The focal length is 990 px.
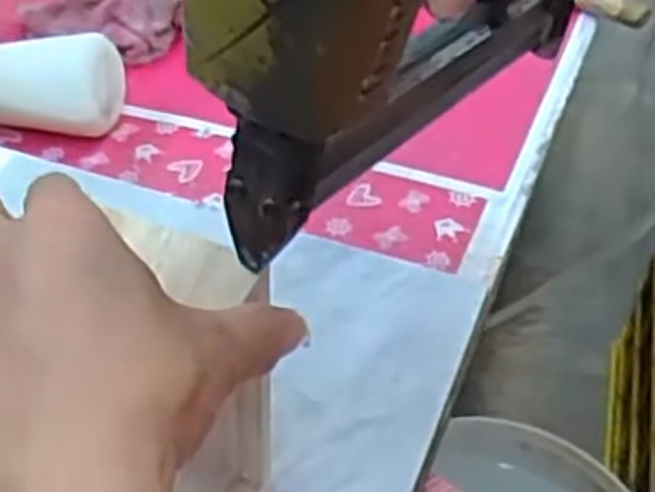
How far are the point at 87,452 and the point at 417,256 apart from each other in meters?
0.362

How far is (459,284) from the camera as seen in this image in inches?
21.28

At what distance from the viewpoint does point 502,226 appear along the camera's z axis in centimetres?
58.5

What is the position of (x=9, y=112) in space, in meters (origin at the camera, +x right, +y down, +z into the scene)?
(-0.208, -0.088, 0.634)

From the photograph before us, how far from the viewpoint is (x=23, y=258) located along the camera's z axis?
0.276 metres

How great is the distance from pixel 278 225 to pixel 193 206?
0.276 m

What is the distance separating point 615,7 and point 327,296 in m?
0.366

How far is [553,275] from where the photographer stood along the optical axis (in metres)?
1.554

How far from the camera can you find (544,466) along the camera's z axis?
0.861 meters

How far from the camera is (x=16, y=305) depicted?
10.34 inches

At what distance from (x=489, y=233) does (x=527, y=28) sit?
0.586 ft

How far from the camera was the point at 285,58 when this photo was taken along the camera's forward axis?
0.835 feet

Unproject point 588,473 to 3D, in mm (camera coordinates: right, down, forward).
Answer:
(215, 189, 856)

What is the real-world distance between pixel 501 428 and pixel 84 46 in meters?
0.477

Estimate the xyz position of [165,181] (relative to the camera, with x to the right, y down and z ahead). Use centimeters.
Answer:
(-10.1, -4.0, 61.6)

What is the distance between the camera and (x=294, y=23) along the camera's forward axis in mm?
247

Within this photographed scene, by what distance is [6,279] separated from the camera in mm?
271
